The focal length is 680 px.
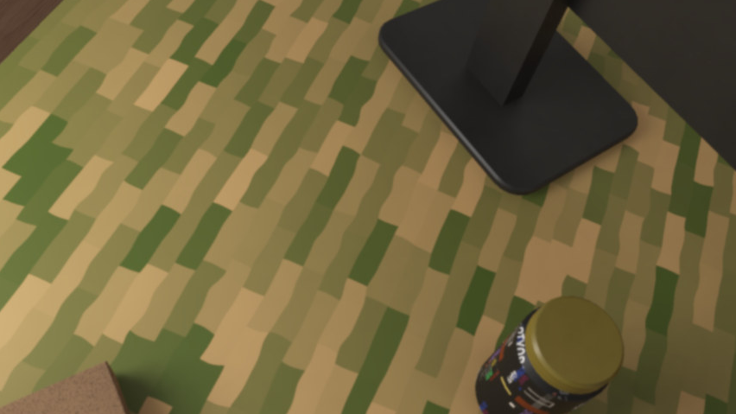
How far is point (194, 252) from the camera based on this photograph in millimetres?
514

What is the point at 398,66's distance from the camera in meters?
0.629

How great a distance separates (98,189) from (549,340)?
1.170ft

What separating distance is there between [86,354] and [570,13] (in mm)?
558

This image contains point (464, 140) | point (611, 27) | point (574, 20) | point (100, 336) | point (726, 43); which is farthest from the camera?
point (574, 20)

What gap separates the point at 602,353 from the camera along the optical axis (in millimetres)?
386

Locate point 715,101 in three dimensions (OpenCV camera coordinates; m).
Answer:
(0.236, -0.072, 0.460)

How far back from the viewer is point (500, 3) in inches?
21.92

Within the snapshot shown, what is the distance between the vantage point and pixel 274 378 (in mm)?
474

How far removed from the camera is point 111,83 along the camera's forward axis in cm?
58.3

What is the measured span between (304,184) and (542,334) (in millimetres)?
246

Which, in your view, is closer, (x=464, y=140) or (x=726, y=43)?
(x=726, y=43)

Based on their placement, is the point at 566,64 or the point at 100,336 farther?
the point at 566,64

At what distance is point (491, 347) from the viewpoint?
0.507 m

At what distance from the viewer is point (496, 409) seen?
17.84 inches

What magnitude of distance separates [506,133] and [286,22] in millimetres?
233

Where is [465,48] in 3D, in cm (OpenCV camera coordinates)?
(9.2, -15.0, 64.6)
